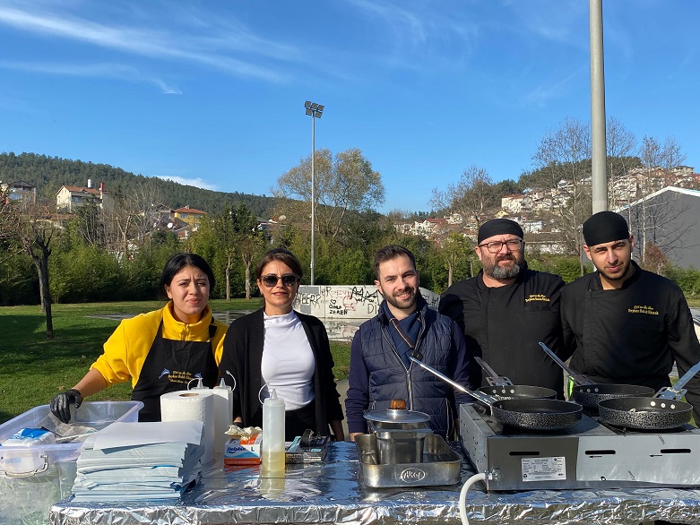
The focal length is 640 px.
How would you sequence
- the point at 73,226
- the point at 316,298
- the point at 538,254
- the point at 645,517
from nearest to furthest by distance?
1. the point at 645,517
2. the point at 316,298
3. the point at 538,254
4. the point at 73,226

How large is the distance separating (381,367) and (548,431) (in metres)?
1.07

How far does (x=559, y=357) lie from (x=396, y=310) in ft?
3.31

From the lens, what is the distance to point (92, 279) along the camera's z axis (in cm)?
3844

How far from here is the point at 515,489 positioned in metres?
2.13

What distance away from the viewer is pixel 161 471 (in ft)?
7.01

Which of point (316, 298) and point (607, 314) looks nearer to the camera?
point (607, 314)

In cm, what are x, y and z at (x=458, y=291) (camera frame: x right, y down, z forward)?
(60, 16, 353)

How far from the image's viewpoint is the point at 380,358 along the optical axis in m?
3.08

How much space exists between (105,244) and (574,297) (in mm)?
65160

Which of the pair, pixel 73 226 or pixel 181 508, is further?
pixel 73 226

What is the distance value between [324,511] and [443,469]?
0.43 m

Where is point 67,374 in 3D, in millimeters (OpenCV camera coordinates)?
(-5200, 2064, 12058)

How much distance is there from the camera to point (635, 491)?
2.11 metres

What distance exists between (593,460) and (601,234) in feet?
4.23

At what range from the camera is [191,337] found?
11.4 feet

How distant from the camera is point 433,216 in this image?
48.8m

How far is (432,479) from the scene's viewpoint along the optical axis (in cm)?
219

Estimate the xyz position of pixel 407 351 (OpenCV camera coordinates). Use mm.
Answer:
(274, 424, 3040)

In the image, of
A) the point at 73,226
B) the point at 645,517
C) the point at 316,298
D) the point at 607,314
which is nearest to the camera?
the point at 645,517

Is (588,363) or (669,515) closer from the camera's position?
(669,515)

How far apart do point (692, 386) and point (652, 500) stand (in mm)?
1089

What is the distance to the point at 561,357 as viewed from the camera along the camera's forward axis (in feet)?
11.4
